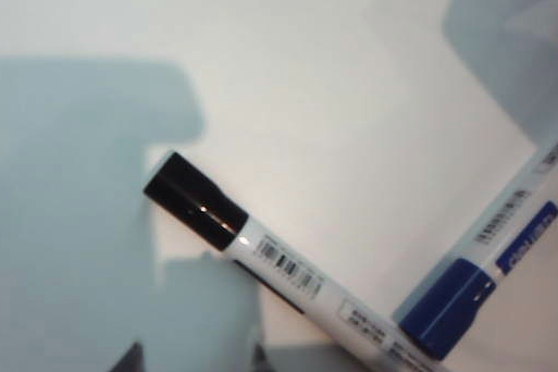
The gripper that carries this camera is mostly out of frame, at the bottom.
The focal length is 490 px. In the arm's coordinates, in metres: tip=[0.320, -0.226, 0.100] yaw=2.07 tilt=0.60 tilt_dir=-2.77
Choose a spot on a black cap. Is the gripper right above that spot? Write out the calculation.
Black cap: at (178, 186)
Where the gripper would land: (198, 299)
Gap right in the picture ≈ -0.007 m
Gap up in the picture ≈ 0.036 m
Picture right, in the arm's axes = (cos(yaw), sin(yaw)) = (cos(2.07), sin(2.07)) = (-0.479, 0.878)
Picture up, in the arm's axes = (-sin(yaw), cos(yaw)) = (-0.878, -0.479)
Move = gap right × picture right + gap up × picture up = -0.007 × (-0.479, 0.878) + 0.036 × (-0.878, -0.479) = (-0.028, -0.023) m
Target = tip + move = (0.320, -0.226) + (-0.028, -0.023) = (0.292, -0.249) m
Distance to move = √((-0.028)² + (-0.023)²) = 0.036 m
Lined up (within 0.02 m)? 0.036 ≥ 0.02, so no
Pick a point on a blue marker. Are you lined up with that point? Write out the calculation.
Blue marker: at (510, 228)
Where the gripper would land: (198, 299)
Gap right in the picture ≈ 0.102 m
Gap up in the picture ≈ 0.025 m
Picture right, in the arm's axes = (cos(yaw), sin(yaw)) = (cos(2.07), sin(2.07)) = (-0.479, 0.878)
Picture up, in the arm's axes = (-sin(yaw), cos(yaw)) = (-0.878, -0.479)
Move = gap right × picture right + gap up × picture up = 0.102 × (-0.479, 0.878) + 0.025 × (-0.878, -0.479) = (-0.071, 0.078) m
Target = tip + move = (0.320, -0.226) + (-0.071, 0.078) = (0.249, -0.148) m
Distance to move = √((-0.071)² + 0.078²) = 0.105 m
Lined up (within 0.02 m)? 0.105 ≥ 0.02, so no
